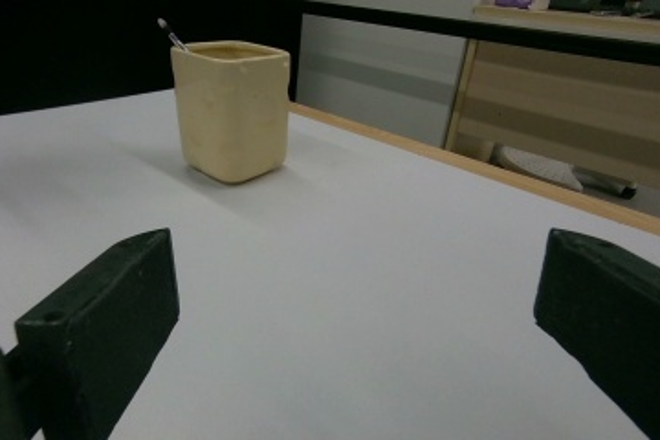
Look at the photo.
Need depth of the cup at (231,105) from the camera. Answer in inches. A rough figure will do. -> It's roughly 13 in from the lens.
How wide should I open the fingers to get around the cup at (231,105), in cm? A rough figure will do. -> About 10 cm.
